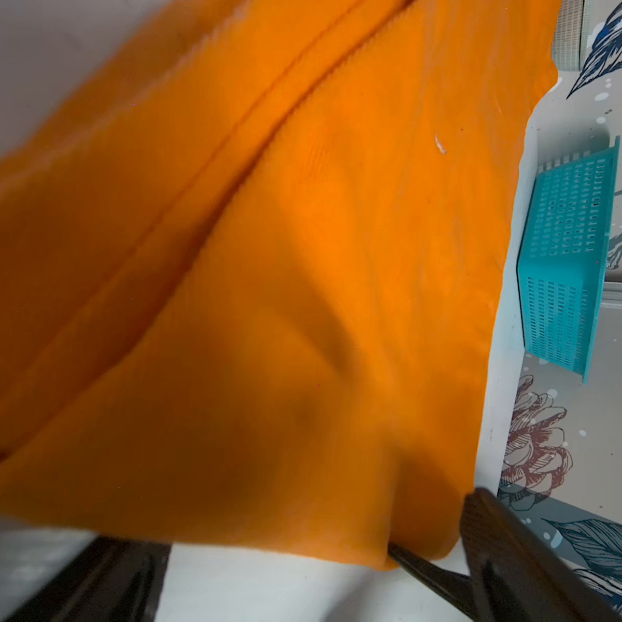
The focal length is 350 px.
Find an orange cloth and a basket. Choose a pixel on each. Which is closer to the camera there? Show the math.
Orange cloth: at (284, 273), depth ~ 9.5 cm
Basket: at (568, 227), depth ~ 49.9 cm
Comparison: 9.5 < 49.9
Closer to the camera: orange cloth
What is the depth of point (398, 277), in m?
0.152
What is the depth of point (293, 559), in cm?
14.5
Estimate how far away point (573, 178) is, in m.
0.536
